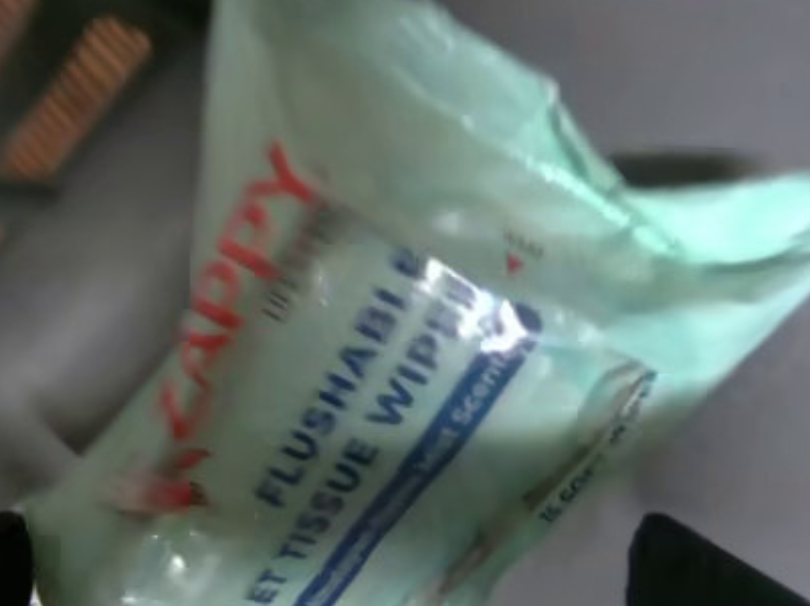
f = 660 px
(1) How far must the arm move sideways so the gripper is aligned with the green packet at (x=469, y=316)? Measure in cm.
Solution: 1.8 right
